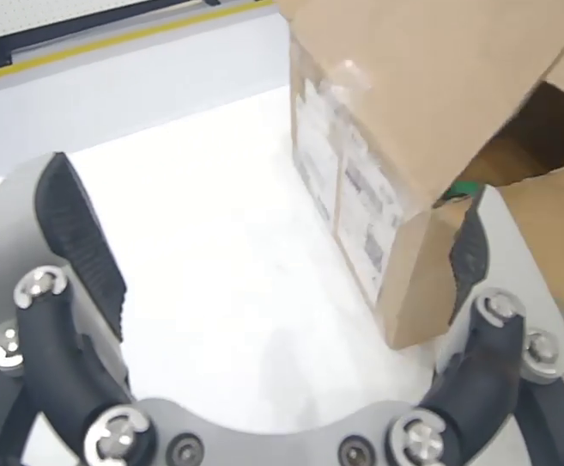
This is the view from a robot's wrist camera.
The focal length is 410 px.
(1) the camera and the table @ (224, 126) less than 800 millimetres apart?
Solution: Yes.
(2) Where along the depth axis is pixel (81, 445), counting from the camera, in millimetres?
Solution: Approximately 66 millimetres.
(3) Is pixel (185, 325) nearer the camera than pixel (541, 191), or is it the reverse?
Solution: Pixel (541, 191).
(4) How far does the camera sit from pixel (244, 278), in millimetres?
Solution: Approximately 371 millimetres.
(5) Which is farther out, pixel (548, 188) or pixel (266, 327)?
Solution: Pixel (266, 327).
